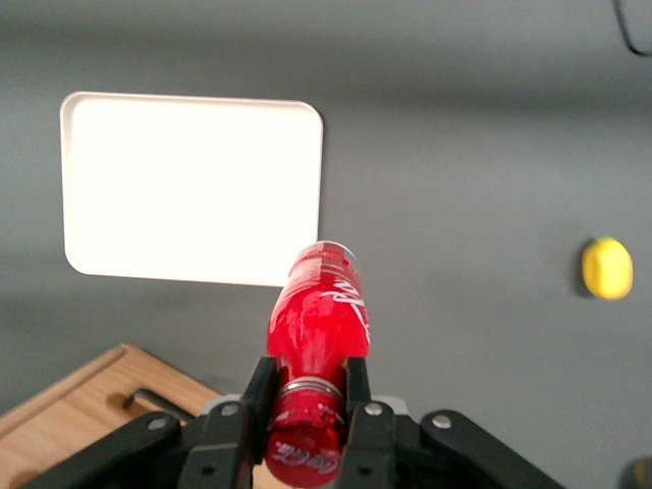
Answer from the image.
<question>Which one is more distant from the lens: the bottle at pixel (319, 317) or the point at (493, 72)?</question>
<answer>the point at (493, 72)</answer>
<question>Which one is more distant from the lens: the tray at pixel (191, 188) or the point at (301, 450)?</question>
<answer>the tray at pixel (191, 188)</answer>
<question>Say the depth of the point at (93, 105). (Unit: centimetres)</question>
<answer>56.9 cm</answer>
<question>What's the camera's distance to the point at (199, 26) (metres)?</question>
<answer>0.554 m</answer>
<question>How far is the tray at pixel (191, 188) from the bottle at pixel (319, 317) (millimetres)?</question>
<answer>485 mm</answer>
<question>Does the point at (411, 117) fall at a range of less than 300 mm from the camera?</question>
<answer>no</answer>
